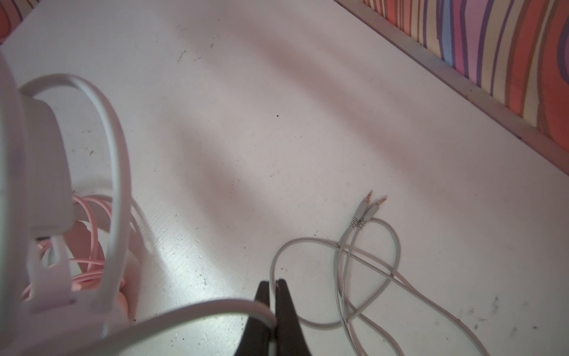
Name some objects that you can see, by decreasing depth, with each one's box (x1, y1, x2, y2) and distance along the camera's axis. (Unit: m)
1. gray audio cable: [269, 191, 490, 356]; 0.238 m
2. pink cable: [72, 195, 98, 271]; 0.234 m

